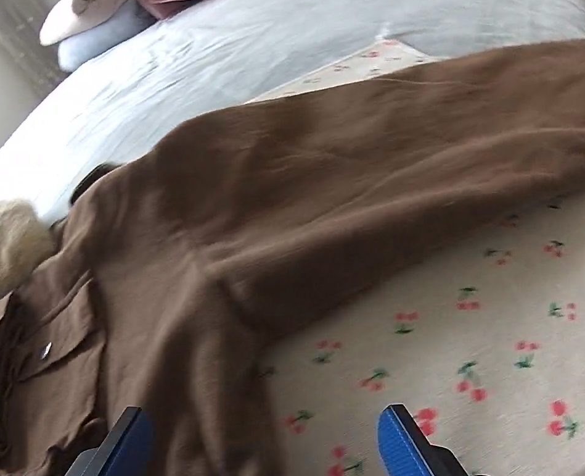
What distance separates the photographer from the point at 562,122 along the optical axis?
183 millimetres

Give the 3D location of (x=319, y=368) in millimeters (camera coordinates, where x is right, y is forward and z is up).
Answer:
(12, 161, -57)

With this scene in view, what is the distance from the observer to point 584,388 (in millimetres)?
112

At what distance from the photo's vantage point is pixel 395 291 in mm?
172

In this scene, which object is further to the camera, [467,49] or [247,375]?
[467,49]

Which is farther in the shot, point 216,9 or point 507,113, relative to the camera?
point 216,9

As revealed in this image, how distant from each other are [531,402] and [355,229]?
10.7cm

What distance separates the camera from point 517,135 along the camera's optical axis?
7.44 inches

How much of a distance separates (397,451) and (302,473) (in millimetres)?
63

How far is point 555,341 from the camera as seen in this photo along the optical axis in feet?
0.424

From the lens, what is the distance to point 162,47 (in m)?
0.741

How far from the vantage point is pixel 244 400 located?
14.0 cm

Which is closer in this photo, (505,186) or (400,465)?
(400,465)

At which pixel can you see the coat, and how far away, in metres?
(173,310), 0.162 metres

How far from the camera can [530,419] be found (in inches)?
4.49

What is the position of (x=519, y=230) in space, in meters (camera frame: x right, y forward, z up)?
(0.114, 0.168, 0.009)

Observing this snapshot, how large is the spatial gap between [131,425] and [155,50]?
2.858 ft

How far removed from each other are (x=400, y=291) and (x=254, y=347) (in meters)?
0.072
